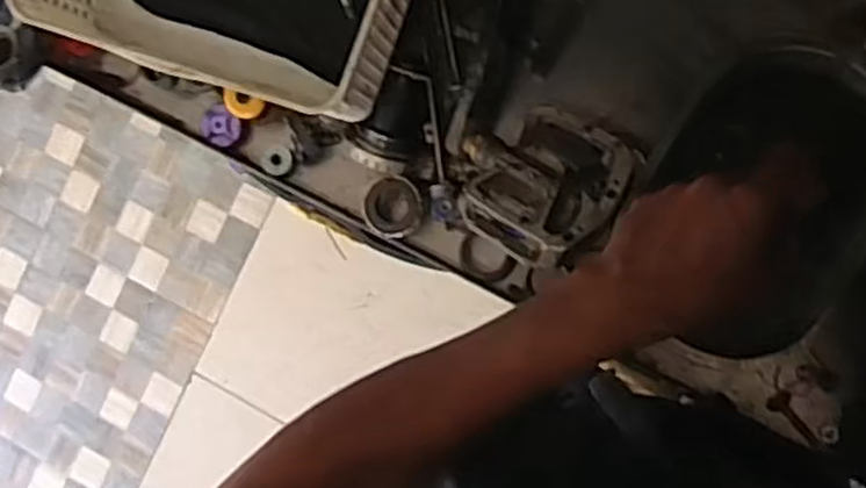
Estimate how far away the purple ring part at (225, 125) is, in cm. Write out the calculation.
Edges: (221, 103), (221, 148)
Physical size ≈ 3.4 cm
Apparent size = 148 - 103 = 45 px
Focal length ≈ 820 px
Depth = focal length × physical size / apparent size = 820 × 3.4 / 45 = 62.0 cm
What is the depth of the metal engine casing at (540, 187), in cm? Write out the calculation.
Edges: (462, 141), (610, 223)
Physical size ≈ 11.4 cm
Apparent size = √((610 - 462)² + (223 - 141)²) = 169 px
Depth = focal length × physical size / apparent size = 820 × 11.4 / 169 = 55.3 cm
